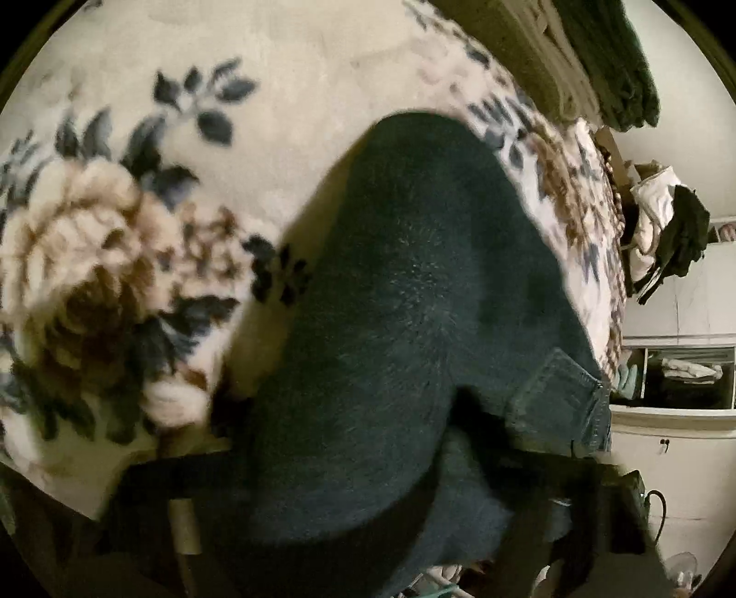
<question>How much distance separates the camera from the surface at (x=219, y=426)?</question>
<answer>Somewhere near 8.8 centimeters.</answer>
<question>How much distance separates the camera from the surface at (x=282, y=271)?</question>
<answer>Somewhere near 10.1 centimeters.</answer>
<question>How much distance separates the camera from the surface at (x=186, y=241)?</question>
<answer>Somewhere near 8.4 centimeters.</answer>
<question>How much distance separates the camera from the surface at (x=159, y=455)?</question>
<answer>Somewhere near 7.4 centimeters.</answer>
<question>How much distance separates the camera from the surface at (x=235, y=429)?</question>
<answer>Somewhere near 9.0 centimeters.</answer>
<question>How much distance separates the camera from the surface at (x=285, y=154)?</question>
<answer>Somewhere near 9.2 centimeters.</answer>
